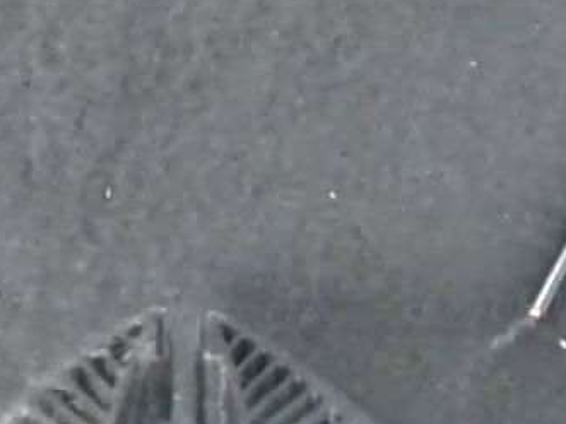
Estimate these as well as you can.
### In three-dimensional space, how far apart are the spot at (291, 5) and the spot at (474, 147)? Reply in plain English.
~4.2 cm

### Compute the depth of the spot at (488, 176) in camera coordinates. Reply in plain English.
14.4 cm from the camera.

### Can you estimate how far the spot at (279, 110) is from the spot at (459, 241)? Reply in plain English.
Approximately 4.1 cm.

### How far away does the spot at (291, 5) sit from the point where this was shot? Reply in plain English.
The spot at (291, 5) sits about 14.5 cm away.

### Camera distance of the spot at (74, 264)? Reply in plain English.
I'd say 14.1 cm.

